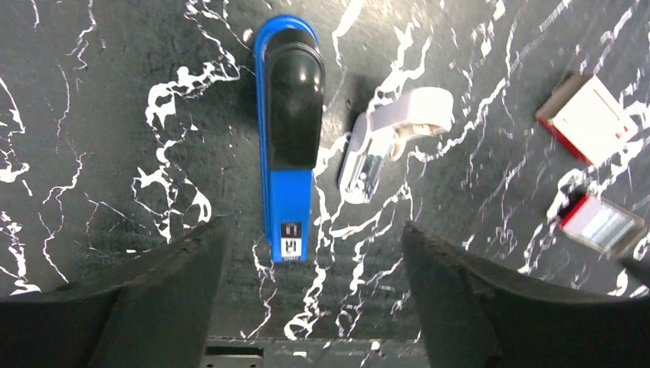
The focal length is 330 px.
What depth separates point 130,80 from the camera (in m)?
0.188

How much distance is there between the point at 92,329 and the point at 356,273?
9.56 inches

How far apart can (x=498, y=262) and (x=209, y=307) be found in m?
0.282

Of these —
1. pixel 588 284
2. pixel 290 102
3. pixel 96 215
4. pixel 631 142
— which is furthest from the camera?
pixel 588 284

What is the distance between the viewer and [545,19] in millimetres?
209

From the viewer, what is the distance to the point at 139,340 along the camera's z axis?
78 millimetres

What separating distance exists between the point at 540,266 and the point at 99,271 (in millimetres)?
392

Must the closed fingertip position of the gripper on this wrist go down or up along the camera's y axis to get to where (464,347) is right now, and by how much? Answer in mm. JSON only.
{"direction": "down", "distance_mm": 25}

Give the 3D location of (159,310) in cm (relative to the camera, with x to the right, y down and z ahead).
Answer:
(-4.3, 3.3, 8.8)

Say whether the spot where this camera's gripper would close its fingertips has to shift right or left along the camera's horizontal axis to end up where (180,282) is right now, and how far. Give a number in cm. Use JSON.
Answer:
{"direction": "left", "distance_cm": 4.0}

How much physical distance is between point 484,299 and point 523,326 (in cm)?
1.4

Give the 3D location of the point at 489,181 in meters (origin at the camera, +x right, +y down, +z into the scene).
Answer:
(0.136, -0.005, 0.264)

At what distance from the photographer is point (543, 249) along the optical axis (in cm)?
31.3

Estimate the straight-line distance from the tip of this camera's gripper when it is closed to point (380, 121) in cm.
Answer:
7.6

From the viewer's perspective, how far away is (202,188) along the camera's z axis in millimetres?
227

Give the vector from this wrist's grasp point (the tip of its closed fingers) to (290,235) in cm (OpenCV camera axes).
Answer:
(-1.6, 1.3, 6.0)

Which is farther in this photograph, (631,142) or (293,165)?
(631,142)

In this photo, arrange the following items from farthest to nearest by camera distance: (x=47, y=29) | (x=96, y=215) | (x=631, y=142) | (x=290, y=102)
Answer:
(x=631, y=142)
(x=96, y=215)
(x=47, y=29)
(x=290, y=102)

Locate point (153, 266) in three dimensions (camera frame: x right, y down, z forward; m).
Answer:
(-0.045, 0.022, 0.090)

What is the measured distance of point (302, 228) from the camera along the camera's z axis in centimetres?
20.7

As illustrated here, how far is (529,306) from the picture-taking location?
60 millimetres

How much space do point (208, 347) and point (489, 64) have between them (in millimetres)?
330

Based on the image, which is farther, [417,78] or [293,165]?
[417,78]

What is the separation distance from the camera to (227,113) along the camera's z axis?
205mm

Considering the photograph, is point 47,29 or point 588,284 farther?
point 588,284

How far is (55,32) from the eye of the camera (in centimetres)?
17.1

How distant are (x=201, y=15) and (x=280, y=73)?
0.077 metres
